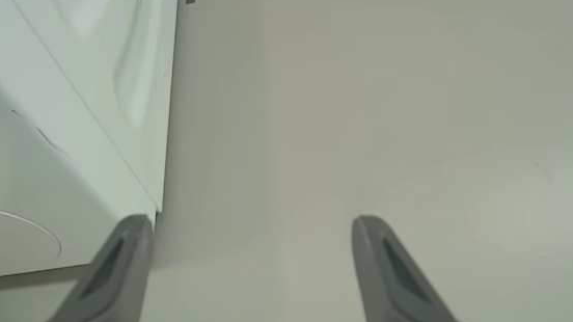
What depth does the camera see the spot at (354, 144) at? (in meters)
0.453 meters
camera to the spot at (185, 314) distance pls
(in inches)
14.8 inches
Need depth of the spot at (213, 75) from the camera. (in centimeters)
54.7 centimeters
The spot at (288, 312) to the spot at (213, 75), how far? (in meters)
0.282 meters
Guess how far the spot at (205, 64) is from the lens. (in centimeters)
56.0 centimeters
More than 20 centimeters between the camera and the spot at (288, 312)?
yes
